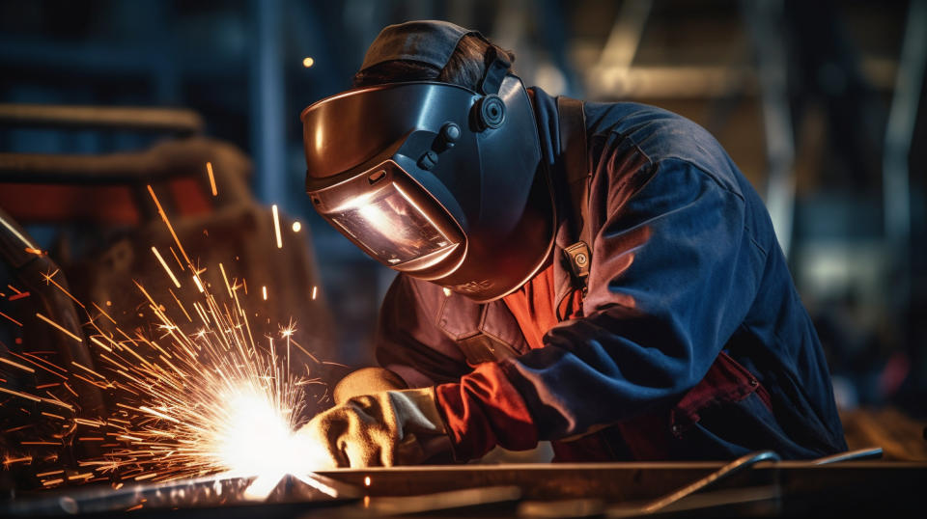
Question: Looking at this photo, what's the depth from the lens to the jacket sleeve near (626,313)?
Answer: 122.7 centimetres or so.

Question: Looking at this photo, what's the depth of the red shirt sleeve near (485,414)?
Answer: 123.8 centimetres or so.

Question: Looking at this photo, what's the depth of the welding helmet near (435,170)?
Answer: 138.4 centimetres or so.

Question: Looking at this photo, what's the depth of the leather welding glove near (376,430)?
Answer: 124.9 centimetres or so.

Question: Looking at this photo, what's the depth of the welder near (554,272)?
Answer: 145.1 centimetres or so.

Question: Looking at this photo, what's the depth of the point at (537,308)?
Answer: 152.8 centimetres or so.

